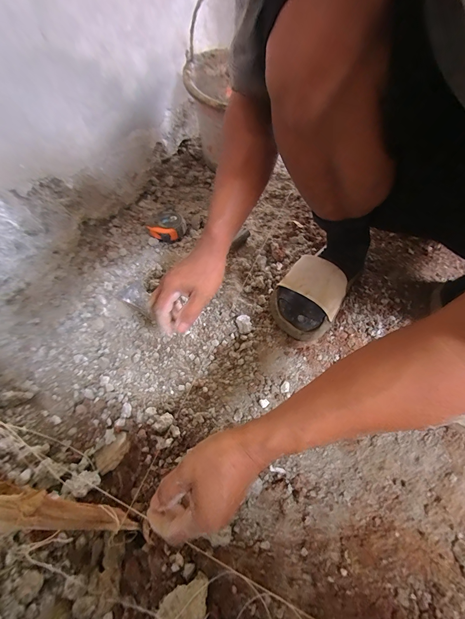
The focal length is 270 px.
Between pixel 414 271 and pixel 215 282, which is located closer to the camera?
pixel 215 282

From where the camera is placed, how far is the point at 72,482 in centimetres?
34.0

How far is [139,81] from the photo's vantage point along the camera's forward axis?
21.88 inches

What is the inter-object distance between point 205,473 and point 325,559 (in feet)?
0.59

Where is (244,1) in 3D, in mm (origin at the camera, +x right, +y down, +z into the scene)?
(10, -248, 218)

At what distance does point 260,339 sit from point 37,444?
13.55 inches

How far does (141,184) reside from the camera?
646 mm

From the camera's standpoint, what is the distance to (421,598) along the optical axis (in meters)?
0.28

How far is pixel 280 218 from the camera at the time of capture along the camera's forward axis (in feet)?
2.09

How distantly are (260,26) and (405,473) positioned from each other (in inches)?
19.38

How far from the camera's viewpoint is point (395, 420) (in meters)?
0.21

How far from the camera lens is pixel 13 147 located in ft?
1.26

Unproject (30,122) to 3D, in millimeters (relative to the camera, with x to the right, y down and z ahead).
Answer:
(-294, -273, 396)

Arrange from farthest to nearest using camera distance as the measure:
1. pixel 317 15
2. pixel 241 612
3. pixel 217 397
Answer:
pixel 217 397
pixel 241 612
pixel 317 15

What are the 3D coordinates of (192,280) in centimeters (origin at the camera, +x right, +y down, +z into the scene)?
(-5.1, -3.7, 34.5)

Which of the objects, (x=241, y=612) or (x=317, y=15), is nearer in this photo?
(x=317, y=15)

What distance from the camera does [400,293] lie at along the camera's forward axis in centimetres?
50.4

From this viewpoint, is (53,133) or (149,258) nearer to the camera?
(53,133)

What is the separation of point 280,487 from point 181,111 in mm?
839

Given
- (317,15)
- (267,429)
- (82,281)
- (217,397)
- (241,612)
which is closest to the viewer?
(317,15)

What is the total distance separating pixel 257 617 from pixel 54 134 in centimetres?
68.0

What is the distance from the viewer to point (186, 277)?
34.4 cm

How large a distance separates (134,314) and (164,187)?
0.39 metres
